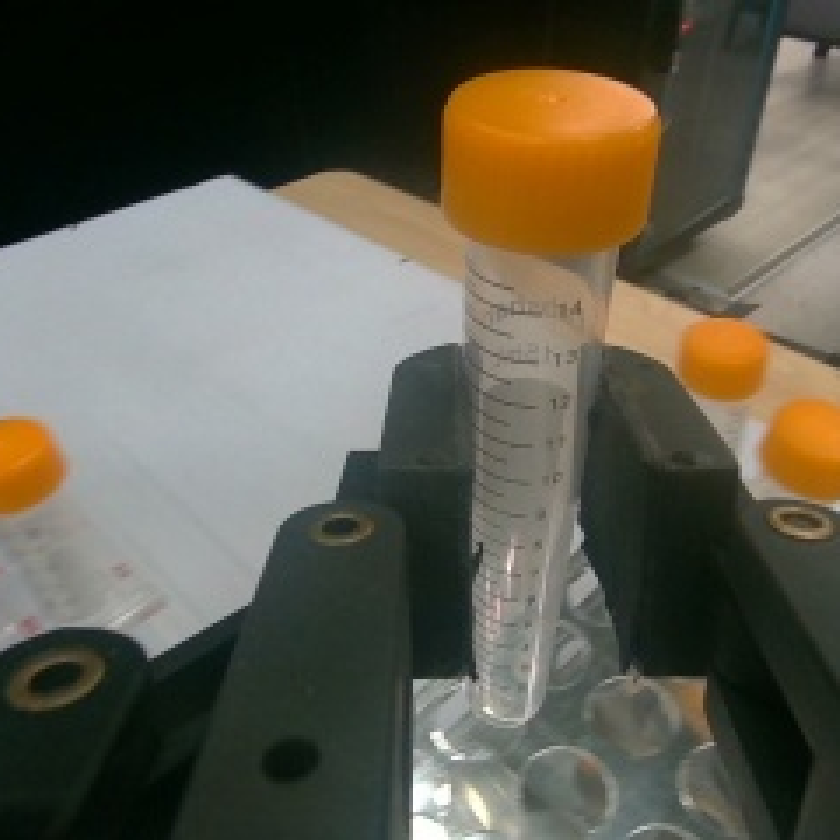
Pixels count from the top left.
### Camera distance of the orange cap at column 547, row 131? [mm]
Approximately 65 millimetres.

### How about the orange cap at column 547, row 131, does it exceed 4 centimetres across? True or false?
False

